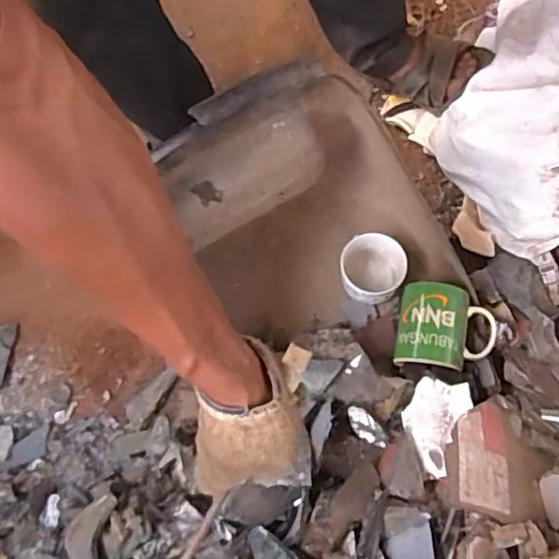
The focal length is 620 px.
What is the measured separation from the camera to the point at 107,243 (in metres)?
0.368

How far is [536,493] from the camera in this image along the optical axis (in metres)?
0.588

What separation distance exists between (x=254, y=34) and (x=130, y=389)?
560 millimetres

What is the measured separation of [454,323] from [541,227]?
169 mm

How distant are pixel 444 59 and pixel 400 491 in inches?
22.21

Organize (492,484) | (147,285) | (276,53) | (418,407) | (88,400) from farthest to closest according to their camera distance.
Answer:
1. (276,53)
2. (88,400)
3. (418,407)
4. (492,484)
5. (147,285)

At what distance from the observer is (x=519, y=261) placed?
0.763 meters

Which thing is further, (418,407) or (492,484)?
(418,407)

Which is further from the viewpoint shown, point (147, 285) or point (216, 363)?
point (216, 363)

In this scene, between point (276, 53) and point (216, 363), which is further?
point (276, 53)

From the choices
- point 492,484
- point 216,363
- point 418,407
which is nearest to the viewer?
point 216,363

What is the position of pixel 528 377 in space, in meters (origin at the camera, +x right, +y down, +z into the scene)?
(0.279, 0.110, 0.659)

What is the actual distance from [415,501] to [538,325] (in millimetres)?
241

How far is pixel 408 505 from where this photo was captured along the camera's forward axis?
2.164ft

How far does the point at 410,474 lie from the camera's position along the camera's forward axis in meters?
0.669

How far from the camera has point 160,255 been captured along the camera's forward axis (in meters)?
0.392

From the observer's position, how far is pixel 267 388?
0.466 meters

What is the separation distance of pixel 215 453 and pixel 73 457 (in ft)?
1.261

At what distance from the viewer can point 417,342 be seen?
2.315 ft

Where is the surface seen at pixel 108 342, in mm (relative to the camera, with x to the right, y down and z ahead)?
(-217, 83, 858)

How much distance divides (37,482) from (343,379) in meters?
0.380

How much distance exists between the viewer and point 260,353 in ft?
1.577

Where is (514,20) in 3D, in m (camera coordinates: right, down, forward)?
(0.296, -0.326, 0.736)
